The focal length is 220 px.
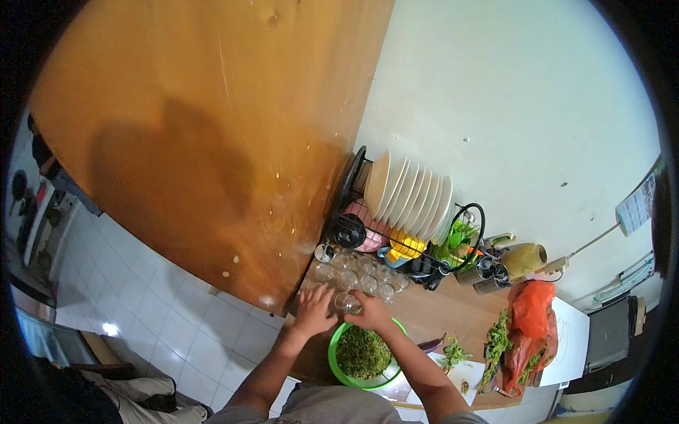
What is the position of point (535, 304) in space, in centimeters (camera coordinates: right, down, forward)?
(99.8, 41.2, 68.6)

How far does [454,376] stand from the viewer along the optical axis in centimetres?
62.9

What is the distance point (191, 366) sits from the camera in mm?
999

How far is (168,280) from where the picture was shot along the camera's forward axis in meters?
1.36

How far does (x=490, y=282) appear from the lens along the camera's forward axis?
72.8 centimetres

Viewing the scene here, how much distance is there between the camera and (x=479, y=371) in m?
0.64

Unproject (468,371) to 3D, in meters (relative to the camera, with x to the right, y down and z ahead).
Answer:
(0.561, 0.636, 0.637)

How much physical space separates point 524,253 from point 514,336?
0.41 m

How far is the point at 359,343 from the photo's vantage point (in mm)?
641

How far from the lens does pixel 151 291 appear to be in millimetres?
1186

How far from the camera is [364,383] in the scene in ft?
1.91

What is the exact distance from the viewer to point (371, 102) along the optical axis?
1.714 feet

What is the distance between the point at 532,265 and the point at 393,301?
635mm

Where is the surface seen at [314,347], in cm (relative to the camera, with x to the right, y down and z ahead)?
(-10.6, 58.5, 89.4)
